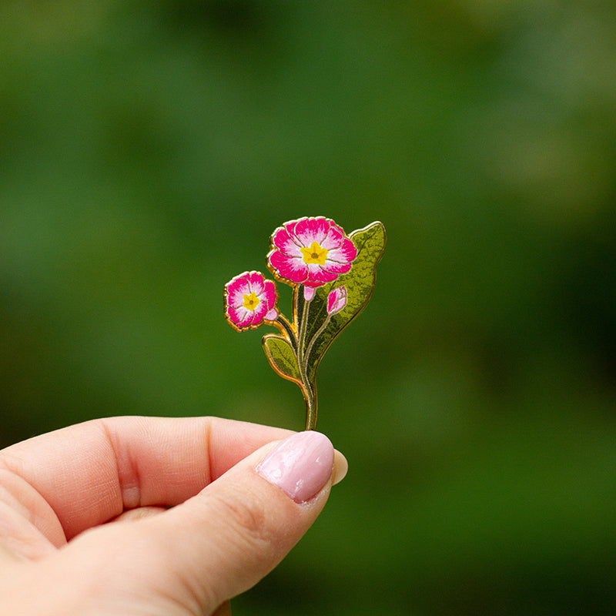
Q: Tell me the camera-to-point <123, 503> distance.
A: 23cm
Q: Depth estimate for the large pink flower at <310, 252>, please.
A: 21cm
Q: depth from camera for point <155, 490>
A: 23cm
